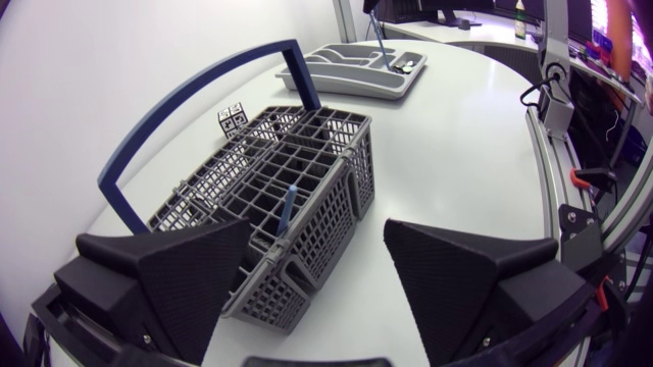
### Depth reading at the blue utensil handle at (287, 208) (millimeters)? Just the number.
140

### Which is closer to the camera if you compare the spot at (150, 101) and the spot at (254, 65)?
spot at (150, 101)

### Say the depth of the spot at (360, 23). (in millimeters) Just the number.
1277

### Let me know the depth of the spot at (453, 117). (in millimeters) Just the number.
383

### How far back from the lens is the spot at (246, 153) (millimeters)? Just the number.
238

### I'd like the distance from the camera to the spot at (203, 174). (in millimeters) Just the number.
231

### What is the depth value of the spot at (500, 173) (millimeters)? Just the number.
266

